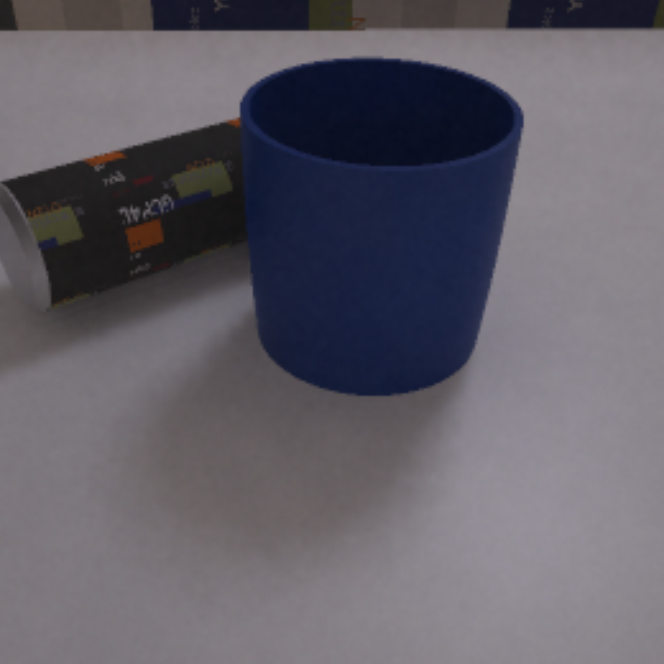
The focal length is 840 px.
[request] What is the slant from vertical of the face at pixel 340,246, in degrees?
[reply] about 1°
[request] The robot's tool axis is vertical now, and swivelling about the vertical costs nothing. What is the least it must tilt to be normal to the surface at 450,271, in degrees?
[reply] about 88°
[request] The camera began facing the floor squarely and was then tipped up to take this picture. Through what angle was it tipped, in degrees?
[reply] about 53°
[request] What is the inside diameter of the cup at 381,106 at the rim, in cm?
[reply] about 9.0 centimetres
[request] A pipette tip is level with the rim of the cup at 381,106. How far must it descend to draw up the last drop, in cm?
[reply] about 9.0 centimetres
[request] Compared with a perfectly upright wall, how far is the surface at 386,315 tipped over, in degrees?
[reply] about 2°
